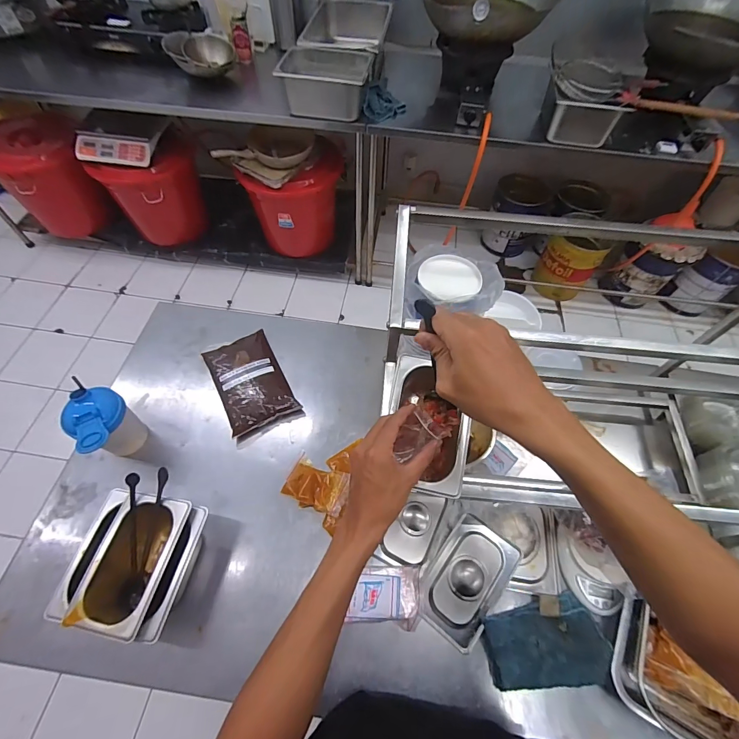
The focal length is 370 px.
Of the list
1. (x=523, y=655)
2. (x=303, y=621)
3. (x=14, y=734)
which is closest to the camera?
(x=303, y=621)

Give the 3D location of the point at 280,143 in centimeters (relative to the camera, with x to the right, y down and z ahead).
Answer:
(-40.7, -104.0, 172.0)

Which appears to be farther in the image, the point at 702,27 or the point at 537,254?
the point at 537,254

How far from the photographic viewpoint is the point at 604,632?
58.7 cm

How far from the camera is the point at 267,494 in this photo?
69.2 cm

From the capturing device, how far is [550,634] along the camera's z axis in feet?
1.834

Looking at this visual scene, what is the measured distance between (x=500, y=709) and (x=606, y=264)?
6.939ft

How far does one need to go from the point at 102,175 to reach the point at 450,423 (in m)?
1.992

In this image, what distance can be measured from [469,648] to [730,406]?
69.3cm

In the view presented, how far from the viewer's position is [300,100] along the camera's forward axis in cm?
135.7

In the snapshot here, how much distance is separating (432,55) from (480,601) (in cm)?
229.3

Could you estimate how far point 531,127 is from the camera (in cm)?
165.9

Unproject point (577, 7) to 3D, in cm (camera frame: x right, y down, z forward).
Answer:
(77.4, -134.3, 138.8)

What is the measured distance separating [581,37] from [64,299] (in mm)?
2615

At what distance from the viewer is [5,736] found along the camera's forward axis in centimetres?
113.8

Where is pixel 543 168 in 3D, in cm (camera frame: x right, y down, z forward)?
(104.2, -120.1, 223.2)

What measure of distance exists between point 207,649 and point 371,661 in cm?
25.0

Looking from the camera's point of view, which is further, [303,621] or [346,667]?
[346,667]

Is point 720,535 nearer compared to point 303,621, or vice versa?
point 303,621

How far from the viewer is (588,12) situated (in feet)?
4.599

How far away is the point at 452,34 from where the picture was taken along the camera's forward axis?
1.376 m

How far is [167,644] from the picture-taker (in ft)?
1.869

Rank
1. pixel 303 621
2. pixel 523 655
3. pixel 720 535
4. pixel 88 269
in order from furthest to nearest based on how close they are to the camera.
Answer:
pixel 88 269, pixel 720 535, pixel 523 655, pixel 303 621
